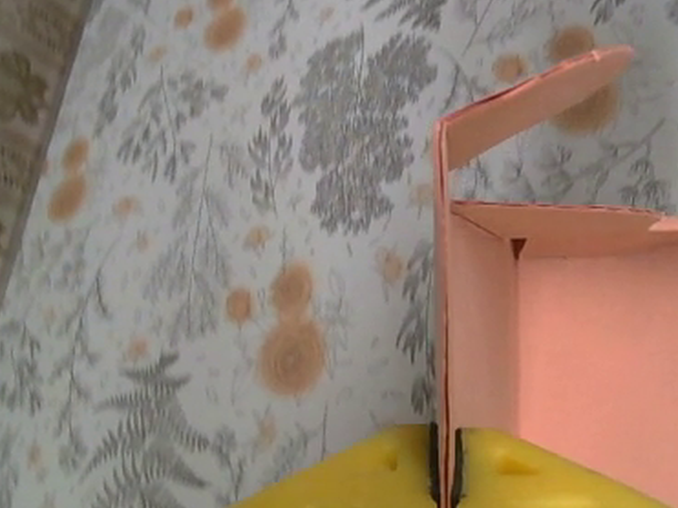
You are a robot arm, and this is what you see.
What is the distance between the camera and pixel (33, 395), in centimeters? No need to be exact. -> I'd estimate 52 cm.
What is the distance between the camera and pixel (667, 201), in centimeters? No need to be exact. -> I'd estimate 34 cm.
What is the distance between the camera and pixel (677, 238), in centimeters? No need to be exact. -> I'd estimate 22 cm.
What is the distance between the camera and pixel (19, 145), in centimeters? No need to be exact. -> I'd estimate 65 cm.
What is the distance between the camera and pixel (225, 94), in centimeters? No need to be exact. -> I'd estimate 54 cm.
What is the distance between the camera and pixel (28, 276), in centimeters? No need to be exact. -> I'd estimate 57 cm.
